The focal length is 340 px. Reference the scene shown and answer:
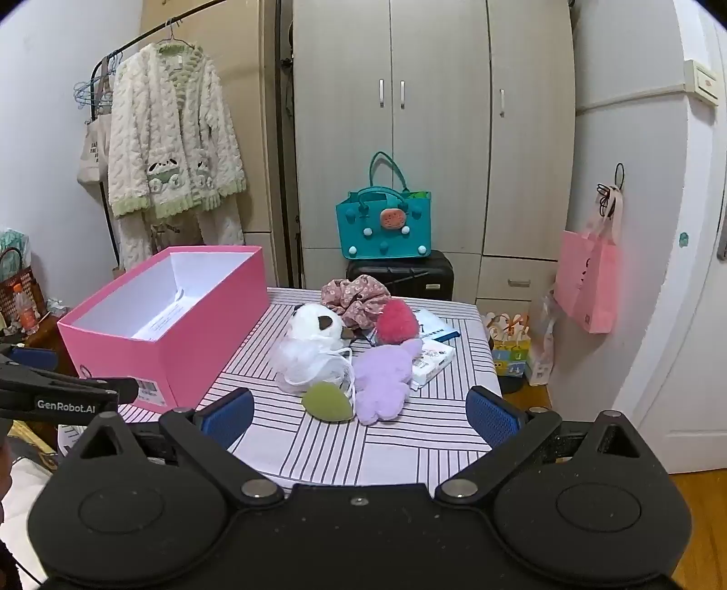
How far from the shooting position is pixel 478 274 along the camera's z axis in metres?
1.252

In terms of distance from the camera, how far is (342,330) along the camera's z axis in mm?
411

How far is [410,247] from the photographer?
41.56 inches

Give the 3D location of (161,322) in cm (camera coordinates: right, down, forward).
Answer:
(-33.9, 1.3, 51.1)

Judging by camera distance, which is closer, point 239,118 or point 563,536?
point 563,536

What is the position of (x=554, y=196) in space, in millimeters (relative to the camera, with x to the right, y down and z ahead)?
(728, -438, 1054)

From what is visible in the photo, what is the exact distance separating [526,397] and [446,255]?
0.663 m

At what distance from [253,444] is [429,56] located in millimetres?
1197

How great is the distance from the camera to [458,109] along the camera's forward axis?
96.2 centimetres

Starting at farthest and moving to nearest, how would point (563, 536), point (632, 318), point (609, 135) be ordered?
1. point (609, 135)
2. point (632, 318)
3. point (563, 536)

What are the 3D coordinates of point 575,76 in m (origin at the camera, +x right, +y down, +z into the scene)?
(0.839, -0.919, 0.858)

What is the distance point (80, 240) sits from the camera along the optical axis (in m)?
1.108

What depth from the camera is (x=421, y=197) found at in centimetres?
103.7

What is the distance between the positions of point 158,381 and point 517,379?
1329mm

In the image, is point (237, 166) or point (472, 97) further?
point (237, 166)

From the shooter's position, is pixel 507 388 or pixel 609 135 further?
pixel 507 388

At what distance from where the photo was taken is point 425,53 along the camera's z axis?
0.874m

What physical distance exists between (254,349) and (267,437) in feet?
0.539

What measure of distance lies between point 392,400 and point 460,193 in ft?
3.239

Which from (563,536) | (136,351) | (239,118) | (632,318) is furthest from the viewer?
(239,118)

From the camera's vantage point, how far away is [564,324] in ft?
3.599

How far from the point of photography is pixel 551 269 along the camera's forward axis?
1193 millimetres

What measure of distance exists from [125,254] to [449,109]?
118.3 cm
